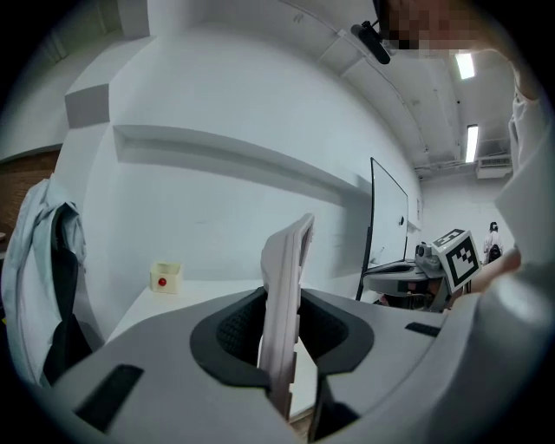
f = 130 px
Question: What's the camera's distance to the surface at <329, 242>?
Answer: roughly 1062mm

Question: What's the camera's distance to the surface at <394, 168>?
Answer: roughly 1528mm

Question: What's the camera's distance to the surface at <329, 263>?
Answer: roughly 1069mm

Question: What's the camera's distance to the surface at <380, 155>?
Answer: roughly 1292mm

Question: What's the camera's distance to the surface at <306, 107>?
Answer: roughly 782mm

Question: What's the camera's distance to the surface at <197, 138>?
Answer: roughly 557mm

